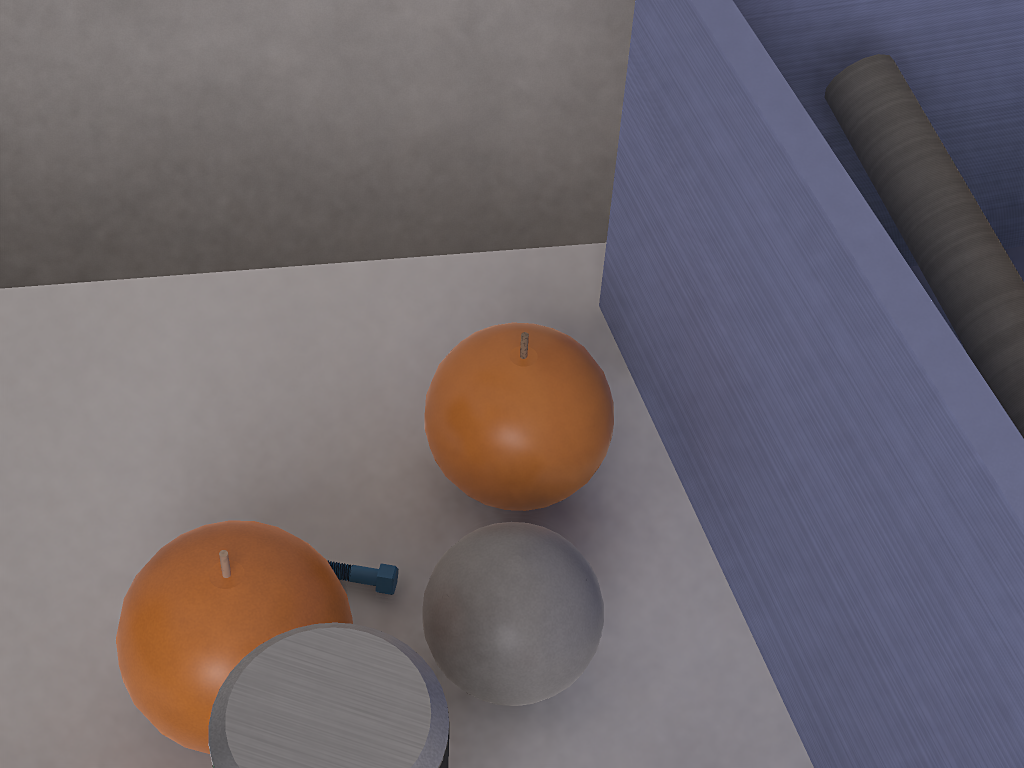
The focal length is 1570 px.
(1) Is the separation between the bolt @ <368, 575> and the camera under 110 cm?
Solution: yes
(2) Roughly how far is the bolt @ <368, 575> from the ball @ <513, 613> in the actual scene? Answer in cm.
Solution: About 7.8 cm, straight-line.
(3) How far away from the viewer does the ball @ <513, 613> sit? Answer in cm.
Solution: Maybe 46.4 cm.
(4) Range to the point at <325, 759>? Answer in cm.
Solution: Roughly 33.8 cm from the viewpoint.
(5) Okay, the point at <822, 604> versus the point at <403, 577>: which one's closer to the camera?
Solution: Going with the point at <822, 604>.
(6) Estimate the camera's range to the point at <447, 530>. Answer in cm.
Solution: Close to 54.7 cm.
